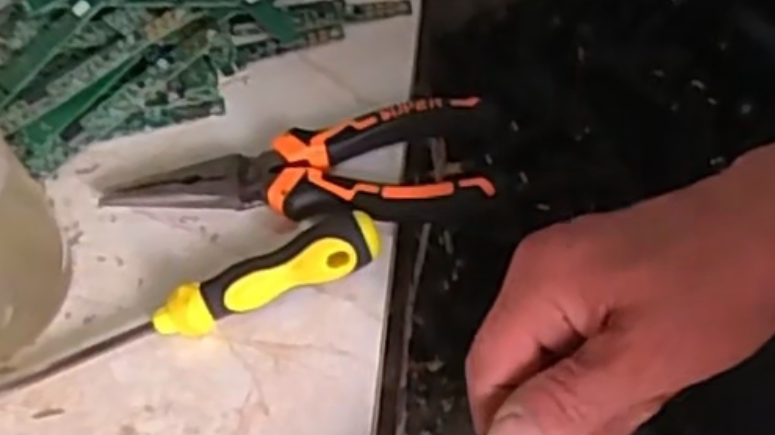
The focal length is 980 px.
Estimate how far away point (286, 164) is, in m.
0.38
